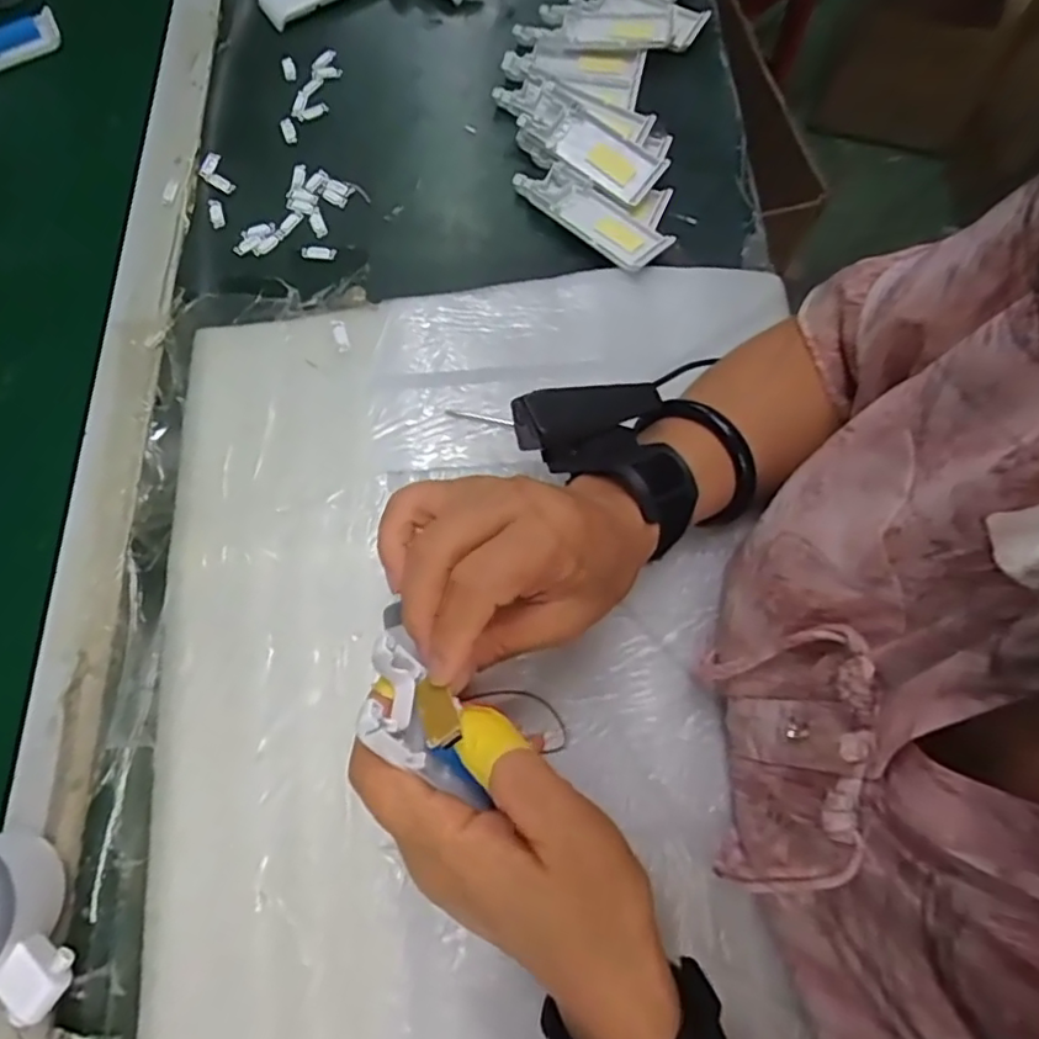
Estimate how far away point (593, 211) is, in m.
0.476
